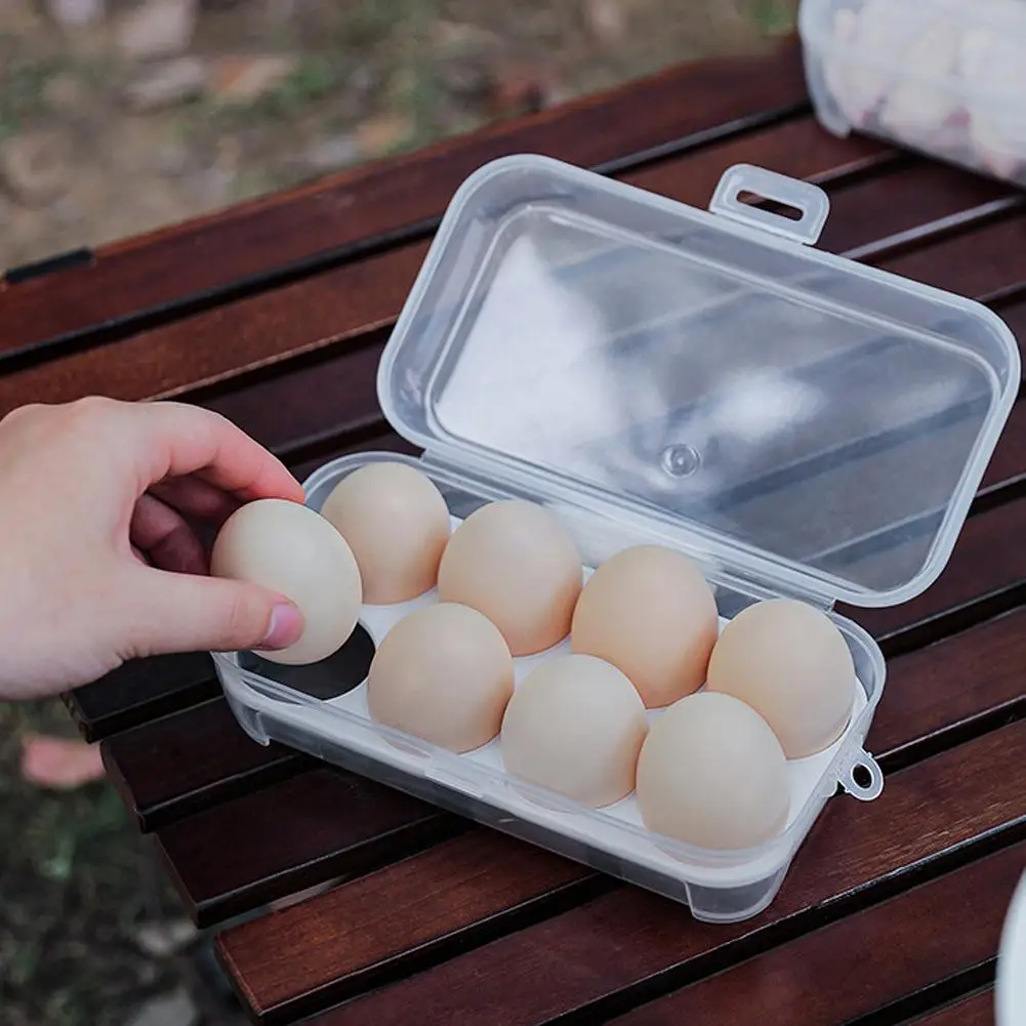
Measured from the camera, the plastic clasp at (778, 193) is 0.765 metres away.
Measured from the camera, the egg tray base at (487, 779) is 0.673 metres away.
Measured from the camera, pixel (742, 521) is 0.744 metres away.
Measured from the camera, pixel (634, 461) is 0.755 metres away.
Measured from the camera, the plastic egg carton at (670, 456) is 0.756 metres away.
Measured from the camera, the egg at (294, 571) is 0.677 metres away.
